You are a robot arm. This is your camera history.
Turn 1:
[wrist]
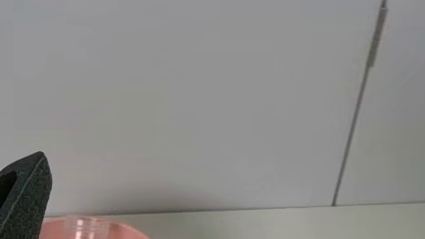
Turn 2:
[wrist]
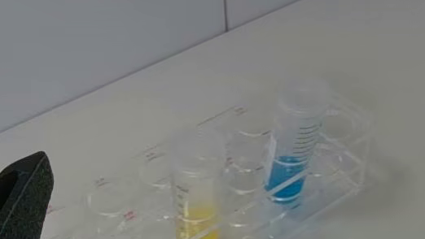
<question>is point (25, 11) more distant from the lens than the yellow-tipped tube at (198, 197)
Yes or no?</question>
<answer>yes</answer>
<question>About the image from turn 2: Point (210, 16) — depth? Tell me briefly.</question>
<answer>The camera is 58.9 centimetres from point (210, 16).</answer>
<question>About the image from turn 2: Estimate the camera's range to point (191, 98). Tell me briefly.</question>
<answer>Close to 52.1 centimetres.</answer>
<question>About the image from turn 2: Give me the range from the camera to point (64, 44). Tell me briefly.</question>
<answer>About 49.7 centimetres from the camera.</answer>
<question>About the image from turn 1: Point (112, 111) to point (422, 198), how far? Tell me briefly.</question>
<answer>Looks like 29.7 centimetres.</answer>
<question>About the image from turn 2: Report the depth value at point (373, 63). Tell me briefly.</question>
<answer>Approximately 54.8 centimetres.</answer>
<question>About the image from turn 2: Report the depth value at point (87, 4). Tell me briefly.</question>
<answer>Its depth is about 49.2 centimetres.</answer>
